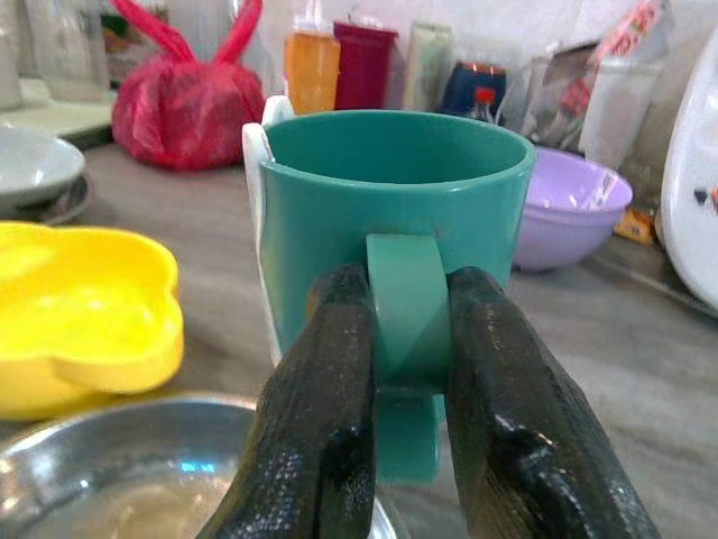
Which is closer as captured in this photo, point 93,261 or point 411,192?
point 411,192

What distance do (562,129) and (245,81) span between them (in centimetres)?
37.7

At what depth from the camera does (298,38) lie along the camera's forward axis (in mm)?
423

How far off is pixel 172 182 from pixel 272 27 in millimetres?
369

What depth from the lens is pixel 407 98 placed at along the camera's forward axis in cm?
63.4

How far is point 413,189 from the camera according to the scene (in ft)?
0.316

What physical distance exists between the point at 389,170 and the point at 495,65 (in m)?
0.464

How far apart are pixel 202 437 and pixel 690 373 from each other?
300 millimetres

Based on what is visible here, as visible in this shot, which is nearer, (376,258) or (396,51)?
(376,258)

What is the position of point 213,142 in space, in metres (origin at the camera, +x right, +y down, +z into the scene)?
(-0.157, -0.130, 0.493)

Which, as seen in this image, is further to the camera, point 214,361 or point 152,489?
point 214,361

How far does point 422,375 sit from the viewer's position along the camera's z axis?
79 mm

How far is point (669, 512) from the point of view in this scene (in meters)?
0.204

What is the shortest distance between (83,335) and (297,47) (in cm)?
31.5

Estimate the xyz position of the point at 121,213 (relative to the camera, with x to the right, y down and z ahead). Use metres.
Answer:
(-0.205, -0.042, 0.394)

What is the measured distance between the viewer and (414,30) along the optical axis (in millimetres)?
603

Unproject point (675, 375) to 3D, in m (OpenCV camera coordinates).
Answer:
(0.202, 0.072, 0.291)

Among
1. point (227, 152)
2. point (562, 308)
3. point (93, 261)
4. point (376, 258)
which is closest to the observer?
point (376, 258)

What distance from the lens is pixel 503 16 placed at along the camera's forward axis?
582 millimetres

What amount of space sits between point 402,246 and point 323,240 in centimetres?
2.2

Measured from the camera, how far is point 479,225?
0.107m

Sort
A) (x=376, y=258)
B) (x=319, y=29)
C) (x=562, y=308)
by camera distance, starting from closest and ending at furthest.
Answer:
1. (x=376, y=258)
2. (x=562, y=308)
3. (x=319, y=29)

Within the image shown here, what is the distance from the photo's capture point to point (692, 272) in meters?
0.339
